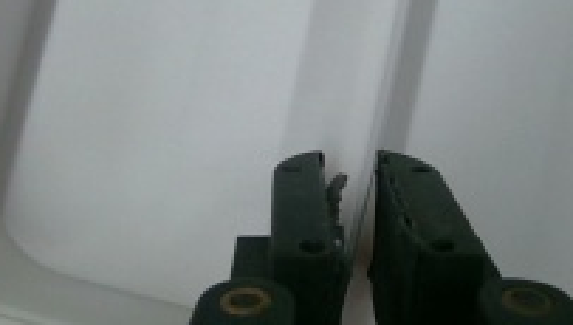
**What's the depth to pixel (560, 250)?
1. 5.6 in
2. 11.6 in**
1

**the depth at pixel (111, 137)?
1. 5.7 in
2. 0.6 in
3. 2.6 in
4. 1.2 in**
1

**need distance pixel (568, 49) to pixel (506, 250)
1. 1.4 in
2. 2.0 in**
2

**How far is pixel (419, 35) from me, looking through this camera?
1. 5.9 in
2. 12.2 in**
1

**Q: distance between pixel (46, 29) and pixel (419, 35)?
1. 12.0 in
2. 3.6 in
3. 2.0 in
4. 6.5 in**
2

**depth of pixel (46, 29)
1. 4.1 in
2. 5.9 in**
2

